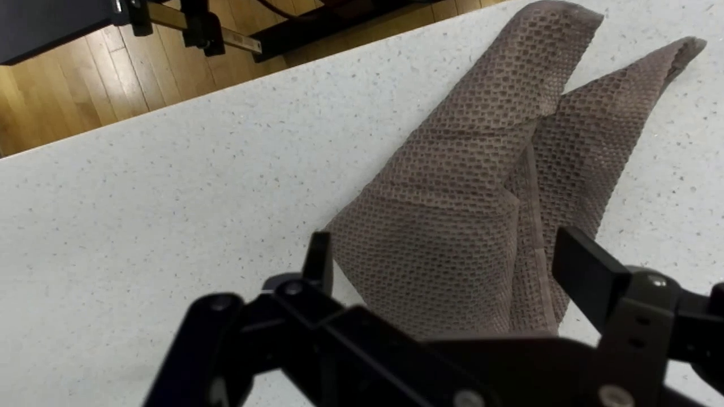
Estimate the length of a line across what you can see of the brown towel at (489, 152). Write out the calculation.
True size: about 12.7 cm
Opposite edges: (425, 119), (602, 211)
Size in the image = sqrt((602 - 425)^2 + (211 - 119)^2) = 199 px
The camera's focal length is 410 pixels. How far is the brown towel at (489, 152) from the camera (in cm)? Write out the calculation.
Depth = focal length * true size / size in the image = 410 * 12.7 / 199 = 26.2 cm
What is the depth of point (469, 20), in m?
0.264
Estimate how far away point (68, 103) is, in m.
1.302
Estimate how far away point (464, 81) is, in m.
0.243
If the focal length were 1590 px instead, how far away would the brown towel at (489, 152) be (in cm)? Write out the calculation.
Depth = focal length * true size / size in the image = 1590 * 12.7 / 199 = 101.5 cm
